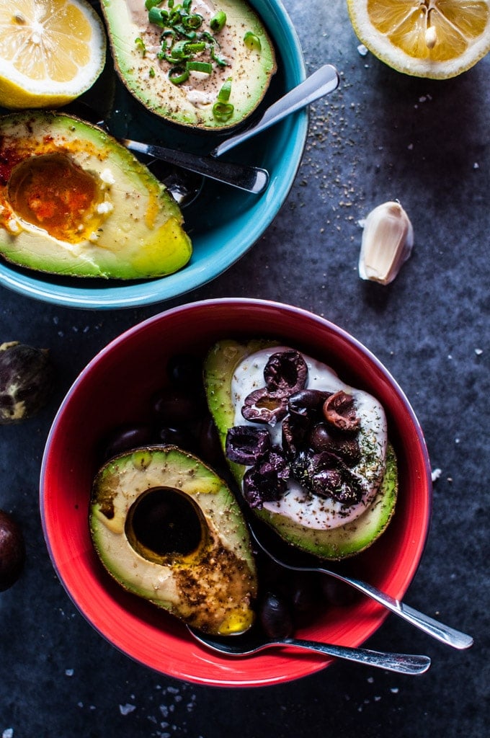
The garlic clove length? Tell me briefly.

Maybe 3.6 cm.

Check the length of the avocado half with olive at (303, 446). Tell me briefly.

Around 10.0 cm long.

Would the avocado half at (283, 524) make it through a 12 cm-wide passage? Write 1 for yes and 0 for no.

1

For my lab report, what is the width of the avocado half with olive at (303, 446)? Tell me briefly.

6.5 cm, roughly.

